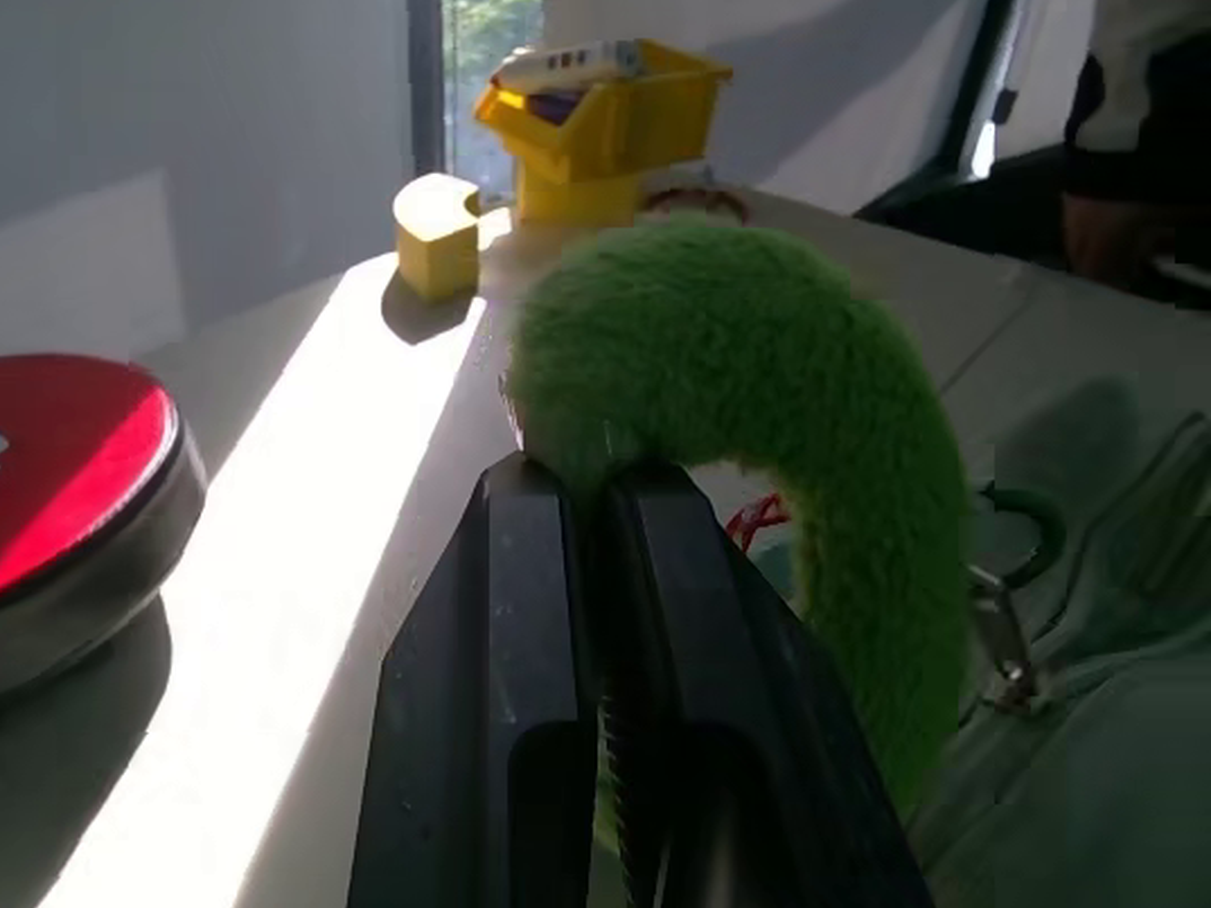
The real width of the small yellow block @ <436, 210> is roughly 0.053 m.
